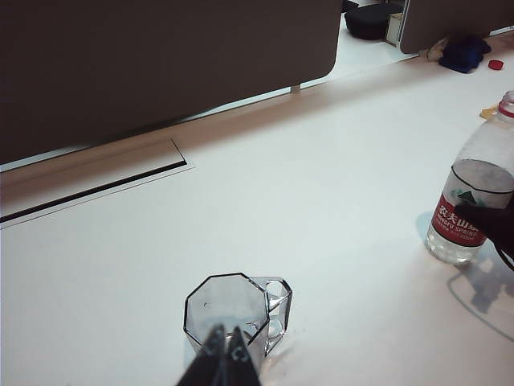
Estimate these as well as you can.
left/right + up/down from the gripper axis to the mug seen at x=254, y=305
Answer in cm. left: 0.3; down: 20.9
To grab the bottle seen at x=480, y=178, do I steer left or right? right
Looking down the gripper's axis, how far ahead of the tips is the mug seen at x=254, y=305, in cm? 21.5
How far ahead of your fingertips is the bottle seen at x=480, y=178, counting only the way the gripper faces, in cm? 29.0
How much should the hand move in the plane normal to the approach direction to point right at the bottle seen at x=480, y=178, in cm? right: 23.9; down: 9.7
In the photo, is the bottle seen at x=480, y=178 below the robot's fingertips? no
